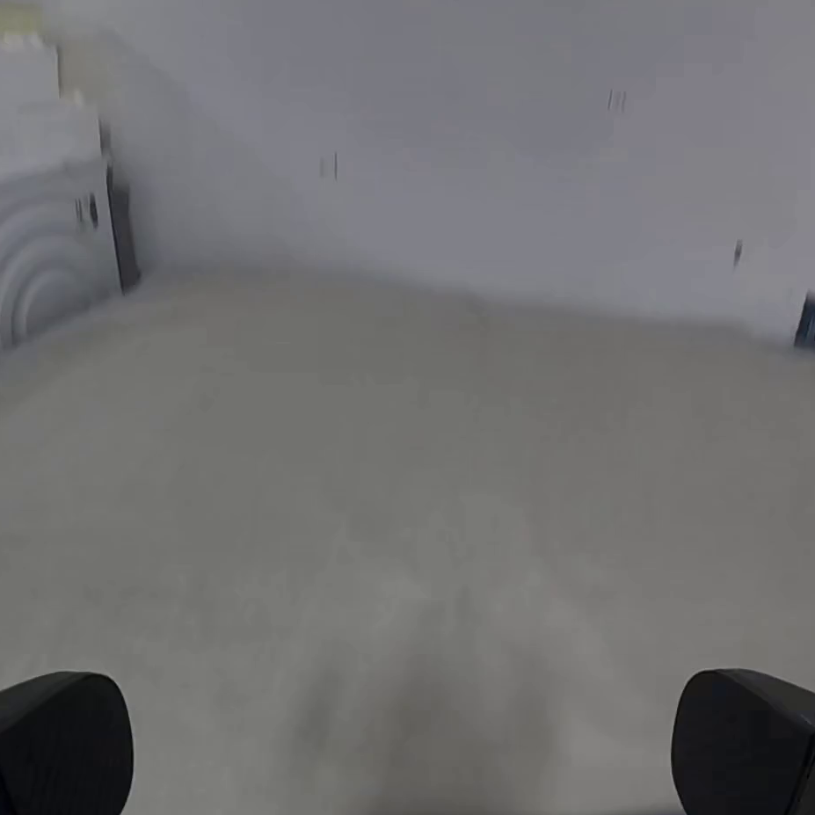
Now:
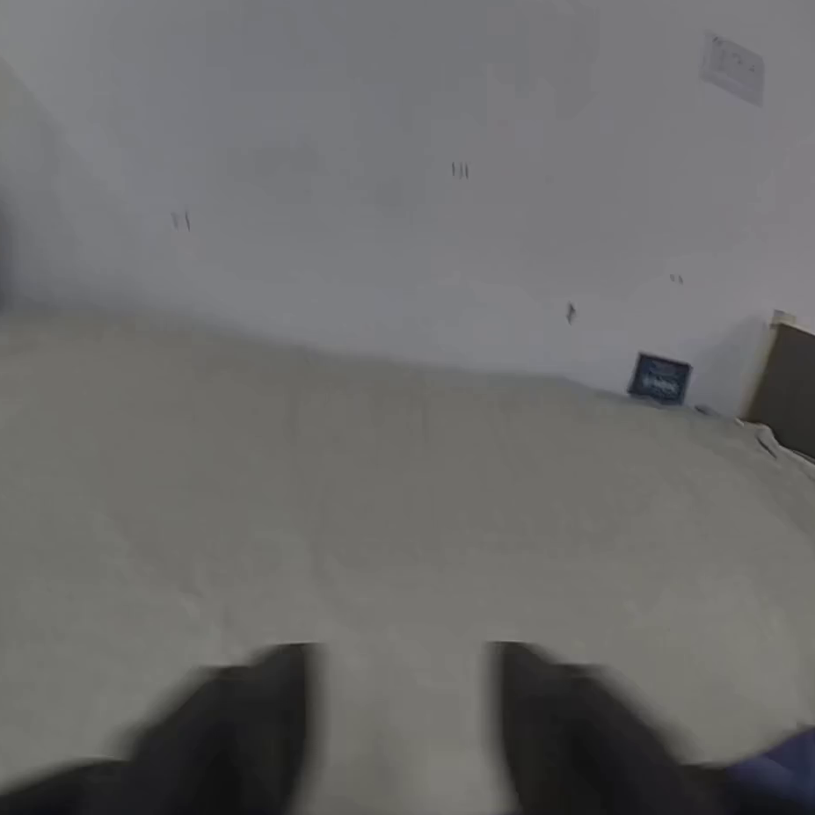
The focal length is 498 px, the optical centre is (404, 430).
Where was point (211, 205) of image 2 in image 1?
[358, 155]
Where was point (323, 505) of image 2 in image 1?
[530, 471]
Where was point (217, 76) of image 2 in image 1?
[346, 24]
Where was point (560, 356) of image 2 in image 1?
[728, 299]
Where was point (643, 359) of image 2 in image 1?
[810, 301]
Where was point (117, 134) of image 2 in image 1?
[248, 93]
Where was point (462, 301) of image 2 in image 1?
[628, 243]
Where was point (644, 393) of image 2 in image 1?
[810, 341]
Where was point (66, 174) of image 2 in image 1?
[199, 138]
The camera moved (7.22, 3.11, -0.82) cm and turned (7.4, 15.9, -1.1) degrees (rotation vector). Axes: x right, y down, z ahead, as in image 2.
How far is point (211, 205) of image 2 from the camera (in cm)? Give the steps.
In image 1: (358, 155)
Lens distortion: too large to triangulate
Estimated depth ≈ 105.1 cm
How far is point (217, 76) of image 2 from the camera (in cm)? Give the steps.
In image 1: (346, 24)
Lens distortion: too large to triangulate
Estimated depth ≈ 92.3 cm
